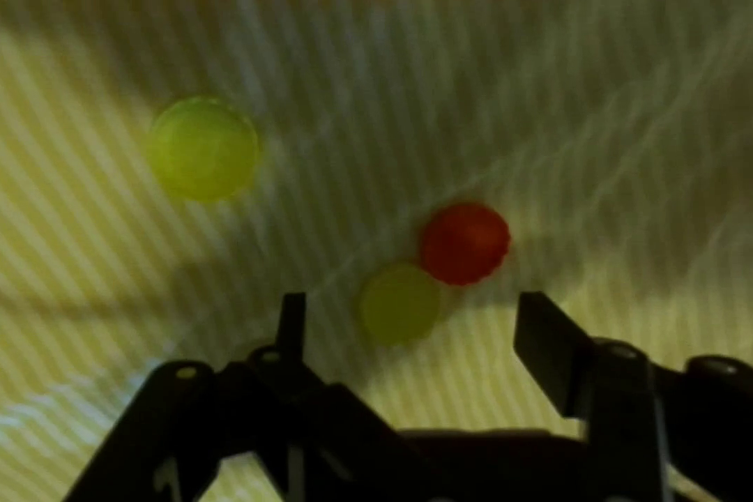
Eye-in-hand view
Could you check if the yellow disc near column 203, row 148 is to the left or right of the red disc near column 466, row 239 in this image?
1) right 2) left

2

On the screen, which way vertically is the yellow disc near column 203, row 148 from the red disc near column 466, row 239? Up or down?
1) down 2) up

2

Given a 0.6 in finger opening, is the yellow disc near column 203, row 148 too wide?
1) No 2) Yes

2

